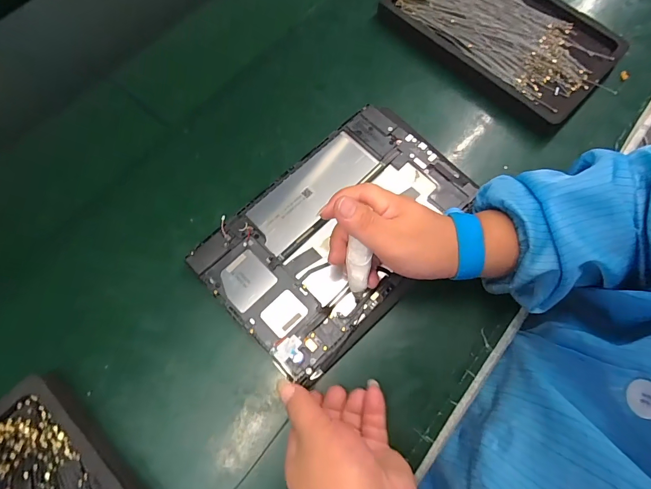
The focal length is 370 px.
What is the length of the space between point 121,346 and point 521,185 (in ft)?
1.158

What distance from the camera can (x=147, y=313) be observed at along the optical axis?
33.5 cm

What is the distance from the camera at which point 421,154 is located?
35.8 centimetres

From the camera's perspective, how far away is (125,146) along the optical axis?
38.7 centimetres

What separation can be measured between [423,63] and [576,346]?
31.7 cm

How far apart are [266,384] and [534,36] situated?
0.443 m

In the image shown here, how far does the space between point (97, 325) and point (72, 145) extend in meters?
0.191

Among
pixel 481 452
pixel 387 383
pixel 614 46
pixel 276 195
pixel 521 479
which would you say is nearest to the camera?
pixel 521 479

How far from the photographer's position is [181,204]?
1.204 feet

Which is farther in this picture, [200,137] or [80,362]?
[200,137]

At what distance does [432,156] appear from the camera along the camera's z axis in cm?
35.7

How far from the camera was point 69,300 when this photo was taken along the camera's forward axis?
1.110 feet

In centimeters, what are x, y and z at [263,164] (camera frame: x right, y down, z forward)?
(-6.3, -8.1, 38.0)

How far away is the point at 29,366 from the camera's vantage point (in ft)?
1.038

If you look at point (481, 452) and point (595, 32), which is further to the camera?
point (595, 32)

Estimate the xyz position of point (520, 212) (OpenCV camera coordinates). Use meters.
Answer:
(0.137, -0.023, 0.255)

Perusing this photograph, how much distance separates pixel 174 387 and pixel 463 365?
240 mm

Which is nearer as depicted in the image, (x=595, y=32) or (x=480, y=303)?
(x=480, y=303)

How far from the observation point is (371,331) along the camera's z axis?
0.325 metres

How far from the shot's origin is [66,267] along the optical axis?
13.70 inches

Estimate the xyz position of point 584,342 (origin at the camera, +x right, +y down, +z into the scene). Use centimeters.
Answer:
(17.7, 6.6, 24.9)

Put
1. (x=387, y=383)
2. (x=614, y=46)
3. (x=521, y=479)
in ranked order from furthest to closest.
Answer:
(x=614, y=46) > (x=387, y=383) > (x=521, y=479)

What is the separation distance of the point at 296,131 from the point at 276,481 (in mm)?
320
